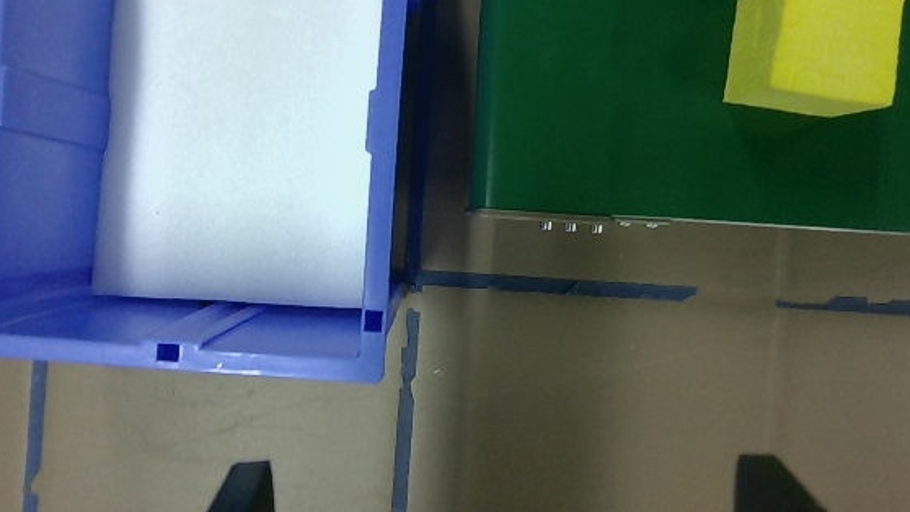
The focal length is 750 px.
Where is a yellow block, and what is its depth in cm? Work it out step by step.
Position in the image: (814, 49)
Edge pixels: (734, 31), (898, 54)
Apparent span = sqrt((898 - 734)^2 + (54 - 31)^2) = 166 px
True span ≈ 8.0 cm
Depth = focal length * true span / apparent span = 750 * 8.0 / 166 = 36.1 cm
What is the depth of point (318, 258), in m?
0.46
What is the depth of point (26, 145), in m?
0.38
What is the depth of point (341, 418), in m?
0.49
